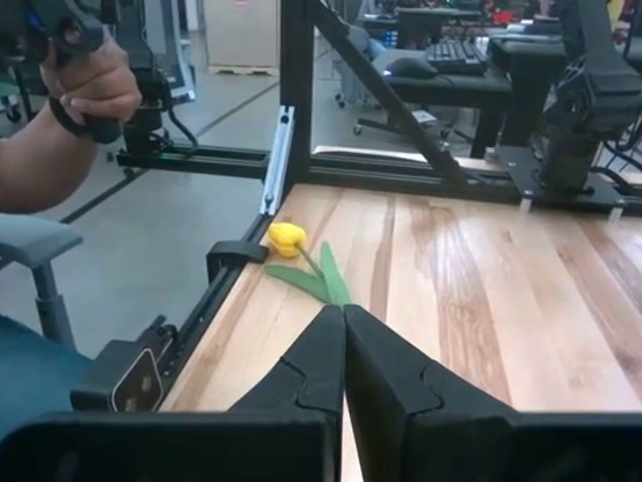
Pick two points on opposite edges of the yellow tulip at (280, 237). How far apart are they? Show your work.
True size: about 3.9 cm
Endpoints: (267, 233), (303, 245)
Size in the image = sqrt((303 - 267)^2 + (245 - 233)^2) = 38 px
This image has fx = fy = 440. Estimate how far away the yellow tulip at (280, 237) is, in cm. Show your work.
Distance from the camera = focal length * true size / size in the image = 440 * 3.9 / 38 = 45.2 cm
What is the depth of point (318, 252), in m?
0.467
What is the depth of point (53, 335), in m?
0.750
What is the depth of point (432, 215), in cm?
54.9
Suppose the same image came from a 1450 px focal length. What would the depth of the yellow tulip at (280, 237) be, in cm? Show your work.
Distance from the camera = focal length * true size / size in the image = 1450 * 3.9 / 38 = 148.8 cm
